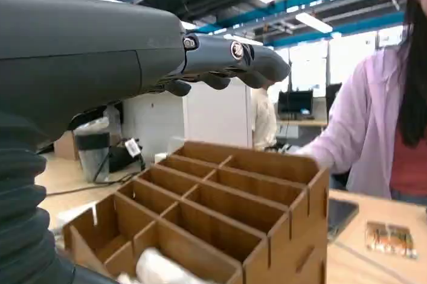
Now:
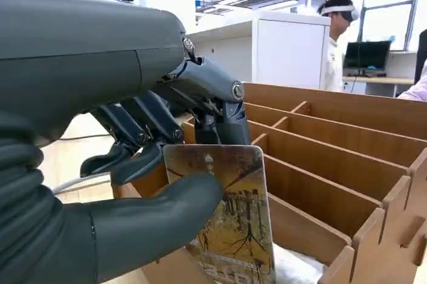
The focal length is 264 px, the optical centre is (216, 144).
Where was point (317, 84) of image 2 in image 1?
[246, 132]
